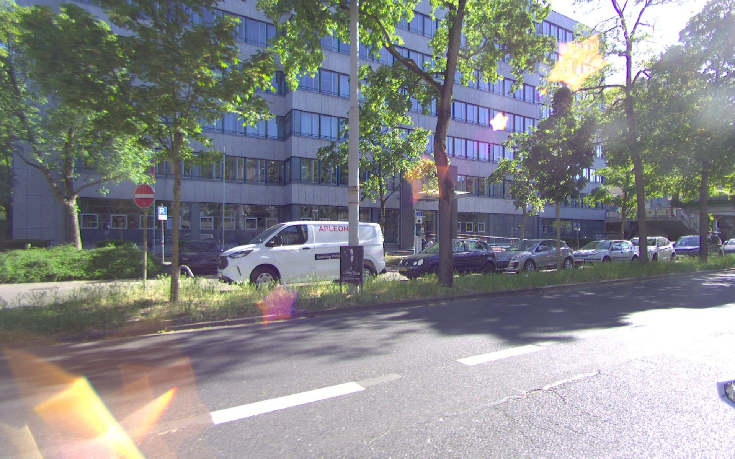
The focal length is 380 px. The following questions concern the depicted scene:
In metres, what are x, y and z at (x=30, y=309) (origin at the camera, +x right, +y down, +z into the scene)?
(-5.86, 1.28, 6.50)

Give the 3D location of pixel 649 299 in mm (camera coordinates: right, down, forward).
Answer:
(6889, 1595, 9303)

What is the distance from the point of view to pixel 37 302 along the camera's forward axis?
290 inches

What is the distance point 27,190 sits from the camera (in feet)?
81.2

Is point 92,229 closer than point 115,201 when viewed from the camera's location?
Yes

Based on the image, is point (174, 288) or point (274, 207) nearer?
point (174, 288)

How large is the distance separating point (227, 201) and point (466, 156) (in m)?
24.8

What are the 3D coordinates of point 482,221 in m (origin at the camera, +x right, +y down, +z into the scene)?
(12.44, -1.16, 41.86)

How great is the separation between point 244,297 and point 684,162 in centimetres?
2699

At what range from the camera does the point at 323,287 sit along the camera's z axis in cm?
879

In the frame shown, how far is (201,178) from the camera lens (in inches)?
1164

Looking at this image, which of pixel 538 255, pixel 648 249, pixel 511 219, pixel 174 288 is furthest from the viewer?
pixel 511 219

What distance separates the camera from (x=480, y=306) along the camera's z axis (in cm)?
852

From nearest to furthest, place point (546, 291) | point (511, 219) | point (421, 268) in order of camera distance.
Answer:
point (546, 291)
point (421, 268)
point (511, 219)

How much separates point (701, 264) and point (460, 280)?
49.0 ft

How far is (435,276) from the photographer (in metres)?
11.3

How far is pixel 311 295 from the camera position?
8732mm

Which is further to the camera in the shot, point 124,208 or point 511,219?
point 511,219

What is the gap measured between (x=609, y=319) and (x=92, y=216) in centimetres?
3168

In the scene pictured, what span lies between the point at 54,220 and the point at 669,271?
1394 inches

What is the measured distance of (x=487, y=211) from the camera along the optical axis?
42.2m

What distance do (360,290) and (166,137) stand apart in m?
5.27

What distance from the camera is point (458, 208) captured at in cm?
3979
